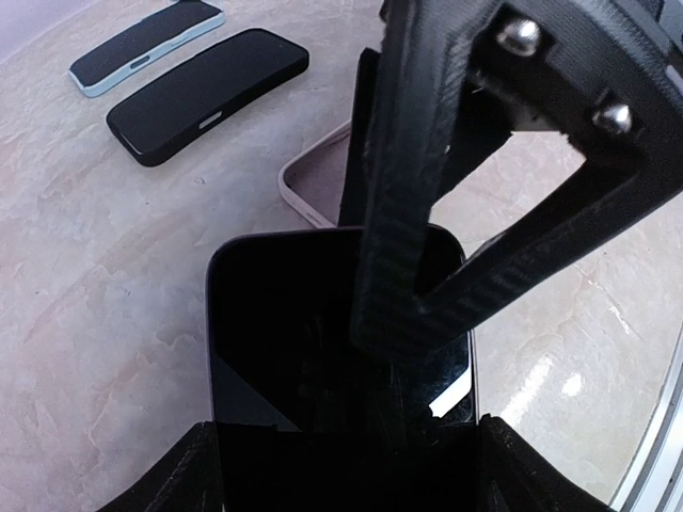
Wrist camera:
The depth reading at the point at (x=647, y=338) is 18.1 cm.
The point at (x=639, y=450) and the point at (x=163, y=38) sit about 46.4 cm from each other.
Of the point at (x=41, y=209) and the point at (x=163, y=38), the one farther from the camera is the point at (x=163, y=38).
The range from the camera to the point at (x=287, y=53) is 25.7 cm.
